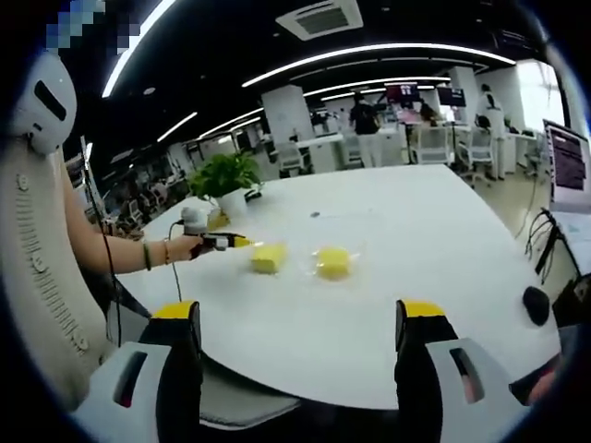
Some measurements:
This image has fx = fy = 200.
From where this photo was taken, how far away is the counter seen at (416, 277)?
0.357m
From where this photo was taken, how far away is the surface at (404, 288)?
0.345m
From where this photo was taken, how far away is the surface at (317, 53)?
2.984m
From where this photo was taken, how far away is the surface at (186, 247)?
0.439m
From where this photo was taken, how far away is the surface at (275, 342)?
0.316m
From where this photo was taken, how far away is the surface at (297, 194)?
1.035m
